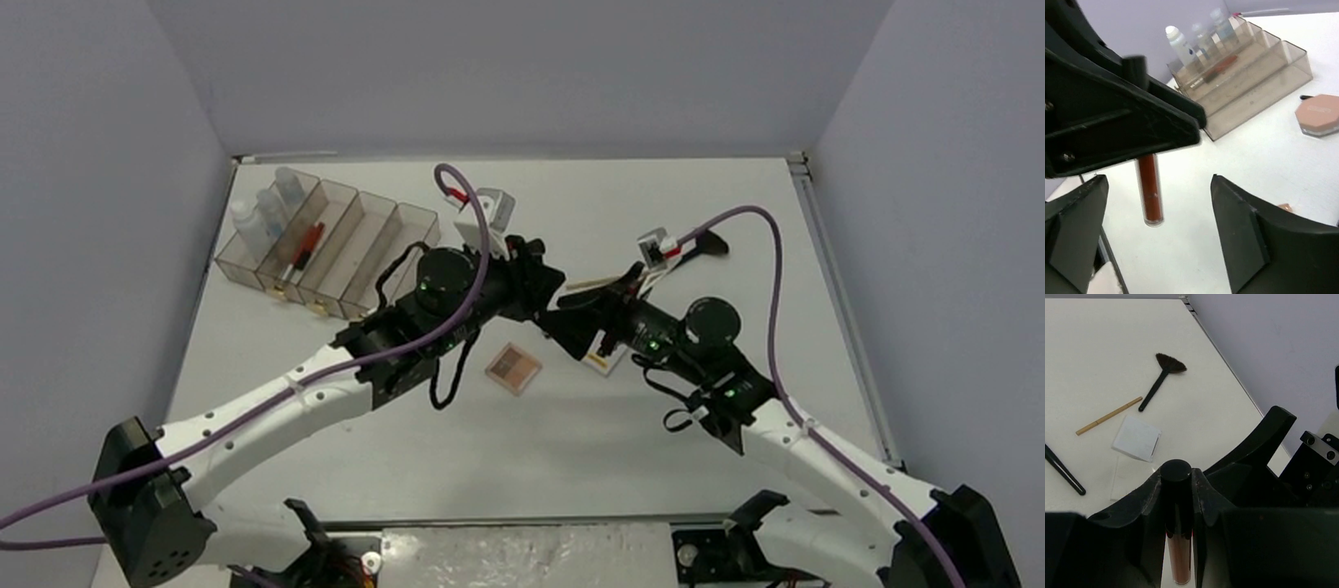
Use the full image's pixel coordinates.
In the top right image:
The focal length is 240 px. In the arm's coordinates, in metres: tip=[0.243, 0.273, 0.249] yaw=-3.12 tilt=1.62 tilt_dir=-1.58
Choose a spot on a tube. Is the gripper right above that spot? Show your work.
Tube: at (1150, 195)
Spot straight below the gripper: (1158, 179)
Error right in the picture ~ -0.005 m
Error up in the picture ~ -0.010 m
Picture right, in the arm's axes = (cos(yaw), sin(yaw)) = (cos(-3.12), sin(-3.12)) = (-1.000, -0.022)
Picture up, in the arm's axes = (-sin(yaw), cos(yaw)) = (0.022, -1.000)
Move = error right * picture right + error up * picture up = -0.005 * (-1.000, -0.022) + (-0.010) * (0.022, -1.000) = (0.005, 0.010) m
Goal = tip + move = (0.243, 0.273) + (0.005, 0.010) = (0.248, 0.283) m
Length of the move = sqrt(0.005**2 + 0.010**2) = 0.011 m
Lined up (within 0.02 m)? 0.011 < 0.02, so yes
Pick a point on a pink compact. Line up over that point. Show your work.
Pink compact: at (1320, 115)
Spot straight below the gripper: (1158, 179)
Error right in the picture ~ 0.141 m
Error up in the picture ~ 0.200 m
Picture right, in the arm's axes = (cos(yaw), sin(yaw)) = (cos(-3.12), sin(-3.12)) = (-1.000, -0.022)
Picture up, in the arm's axes = (-sin(yaw), cos(yaw)) = (0.022, -1.000)
Move = error right * picture right + error up * picture up = 0.141 * (-1.000, -0.022) + 0.200 * (0.022, -1.000) = (-0.137, -0.203) m
Goal = tip + move = (0.243, 0.273) + (-0.137, -0.203) = (0.106, 0.070) m
Length of the move = sqrt((-0.137)**2 + (-0.203)**2) = 0.245 m
Lined up before moving (within 0.02 m)? 0.245 >= 0.02, so no
